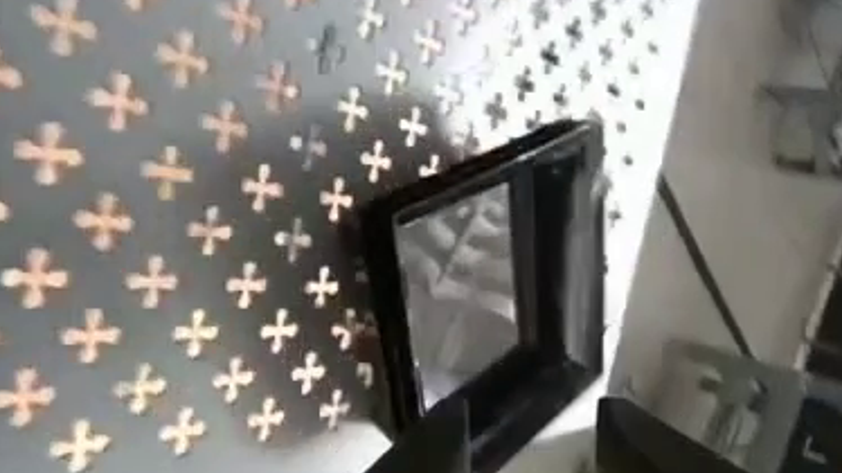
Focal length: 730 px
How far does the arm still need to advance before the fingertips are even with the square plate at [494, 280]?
7.5 centimeters ahead.
